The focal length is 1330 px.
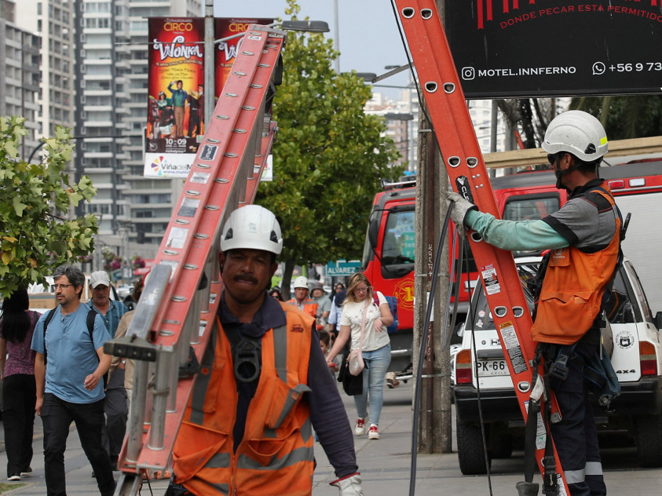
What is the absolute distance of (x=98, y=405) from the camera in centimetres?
1076

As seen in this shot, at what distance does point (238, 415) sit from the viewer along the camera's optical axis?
478 centimetres

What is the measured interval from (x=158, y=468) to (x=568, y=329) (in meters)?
2.14

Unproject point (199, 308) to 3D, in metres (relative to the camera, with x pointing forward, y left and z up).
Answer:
(4.73, 0.47, -0.21)

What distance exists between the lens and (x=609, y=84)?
1001 cm

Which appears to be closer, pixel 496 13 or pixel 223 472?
pixel 223 472

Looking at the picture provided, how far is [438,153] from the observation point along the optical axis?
45.6ft

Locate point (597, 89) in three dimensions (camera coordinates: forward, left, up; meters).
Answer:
(10.00, -1.98, 1.18)

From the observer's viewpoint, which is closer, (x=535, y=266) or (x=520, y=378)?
(x=520, y=378)

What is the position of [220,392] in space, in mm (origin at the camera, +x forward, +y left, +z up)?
(4772, 398, -522)

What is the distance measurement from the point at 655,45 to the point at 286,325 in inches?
237

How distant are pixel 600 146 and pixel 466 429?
245 inches

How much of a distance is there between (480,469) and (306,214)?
30.7 m

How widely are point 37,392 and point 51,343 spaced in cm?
102

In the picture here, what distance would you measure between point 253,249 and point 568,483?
6.71 ft

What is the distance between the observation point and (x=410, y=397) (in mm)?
23192

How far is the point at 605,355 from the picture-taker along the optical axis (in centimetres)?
609

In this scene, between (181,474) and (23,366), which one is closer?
(181,474)

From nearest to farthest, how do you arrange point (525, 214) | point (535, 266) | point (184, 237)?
point (184, 237), point (535, 266), point (525, 214)

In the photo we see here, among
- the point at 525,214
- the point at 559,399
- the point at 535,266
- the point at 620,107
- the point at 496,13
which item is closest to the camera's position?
the point at 559,399

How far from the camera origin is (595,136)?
19.6 feet

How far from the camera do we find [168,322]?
4261 mm

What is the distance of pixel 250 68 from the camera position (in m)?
5.18
